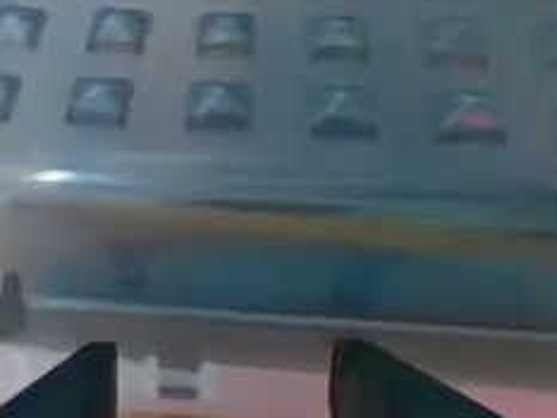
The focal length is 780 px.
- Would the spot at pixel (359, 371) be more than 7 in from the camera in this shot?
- Nope.
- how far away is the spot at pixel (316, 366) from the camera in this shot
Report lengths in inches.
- About 4.9 in.
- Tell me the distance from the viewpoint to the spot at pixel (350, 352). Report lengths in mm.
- About 102 mm.
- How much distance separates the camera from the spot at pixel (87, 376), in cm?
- About 8.9 cm.
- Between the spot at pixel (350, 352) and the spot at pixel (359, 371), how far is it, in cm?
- About 0.7 cm.
